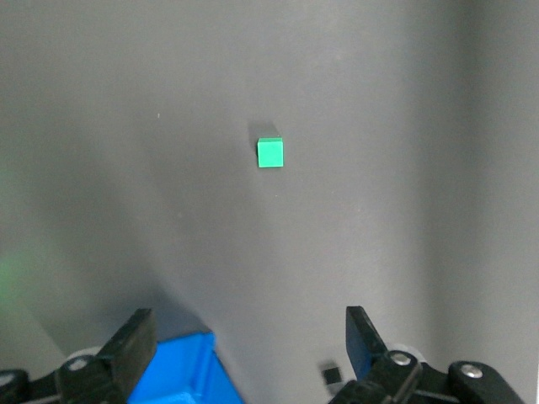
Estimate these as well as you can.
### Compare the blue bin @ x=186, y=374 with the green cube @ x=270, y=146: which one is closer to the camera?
The nearer one is the green cube.

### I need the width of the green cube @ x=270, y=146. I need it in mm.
I'd estimate 36 mm.

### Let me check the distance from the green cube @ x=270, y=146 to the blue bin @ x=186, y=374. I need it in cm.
About 39.7 cm.

